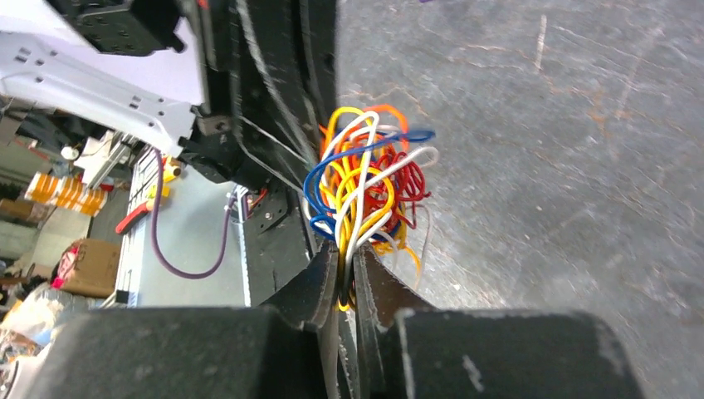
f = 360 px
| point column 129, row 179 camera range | 1451 mm. |
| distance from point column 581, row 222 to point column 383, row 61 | 338 mm. |
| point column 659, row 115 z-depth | 268 mm. |
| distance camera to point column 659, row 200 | 249 mm. |
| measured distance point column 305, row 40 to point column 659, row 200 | 262 mm. |
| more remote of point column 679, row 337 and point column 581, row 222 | Point column 581, row 222. |
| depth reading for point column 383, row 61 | 503 mm. |
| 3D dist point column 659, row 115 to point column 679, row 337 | 159 mm. |
